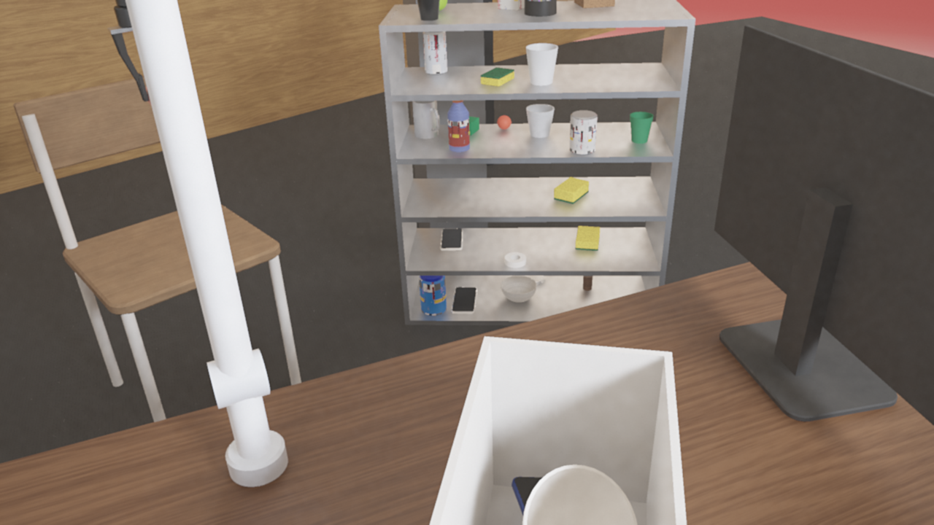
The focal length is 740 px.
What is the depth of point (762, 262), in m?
1.16
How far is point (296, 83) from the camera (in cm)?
428.8
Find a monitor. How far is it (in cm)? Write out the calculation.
Location: (832, 229)
Edges: (824, 53), (824, 418)
Size in pixels = 418 - 53 = 365 px
Actual size ≈ 48.4 cm
Depth = focal length · actual size / size in pixels = 740 · 48.4 / 365 = 98.1 cm
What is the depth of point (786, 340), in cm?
107.4
